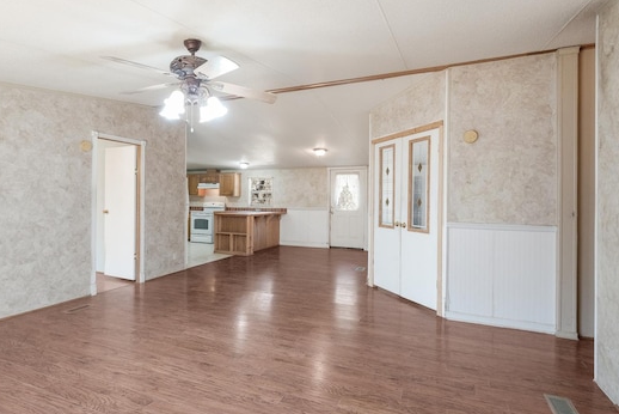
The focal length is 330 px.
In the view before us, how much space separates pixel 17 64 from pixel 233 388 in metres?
3.35

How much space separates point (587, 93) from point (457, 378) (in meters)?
2.67

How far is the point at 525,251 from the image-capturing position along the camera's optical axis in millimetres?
3197

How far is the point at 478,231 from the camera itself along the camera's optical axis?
132 inches

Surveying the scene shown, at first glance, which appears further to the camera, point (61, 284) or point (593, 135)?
point (61, 284)

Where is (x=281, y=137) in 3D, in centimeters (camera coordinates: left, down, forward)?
(56, -136, 632)

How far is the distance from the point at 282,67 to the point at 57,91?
8.81 ft

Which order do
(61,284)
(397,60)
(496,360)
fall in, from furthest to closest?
1. (61,284)
2. (397,60)
3. (496,360)

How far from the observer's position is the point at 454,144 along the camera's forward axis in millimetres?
3384

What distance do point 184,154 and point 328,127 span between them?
2.49 metres

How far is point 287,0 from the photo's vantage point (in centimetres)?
202

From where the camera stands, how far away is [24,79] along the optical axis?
3204 mm

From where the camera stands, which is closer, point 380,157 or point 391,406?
point 391,406

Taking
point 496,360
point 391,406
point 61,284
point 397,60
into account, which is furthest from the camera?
point 61,284

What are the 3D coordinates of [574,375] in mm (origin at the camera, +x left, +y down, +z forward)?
(-1865, 1185, 2453)

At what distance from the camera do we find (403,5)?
2.12 metres

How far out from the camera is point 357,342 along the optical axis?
2883 mm

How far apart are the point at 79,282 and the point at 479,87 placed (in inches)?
198

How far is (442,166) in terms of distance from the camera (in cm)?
350

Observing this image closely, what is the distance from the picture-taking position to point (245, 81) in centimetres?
368

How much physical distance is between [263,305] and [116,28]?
3.02 meters

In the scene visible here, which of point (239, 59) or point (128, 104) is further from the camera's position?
point (128, 104)

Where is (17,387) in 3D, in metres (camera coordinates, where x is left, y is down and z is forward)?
(1.93, 1.18, 2.09)
